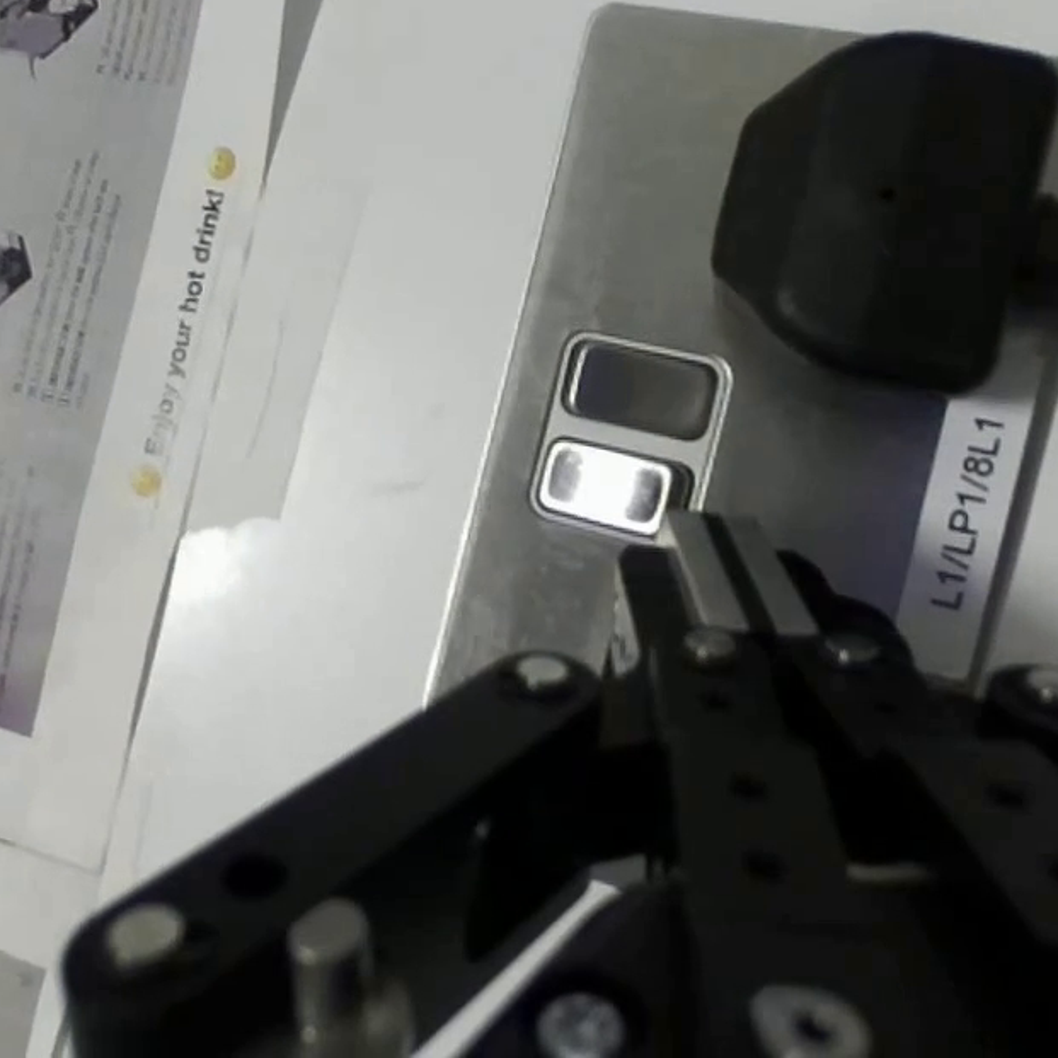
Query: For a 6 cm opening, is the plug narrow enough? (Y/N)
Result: Y
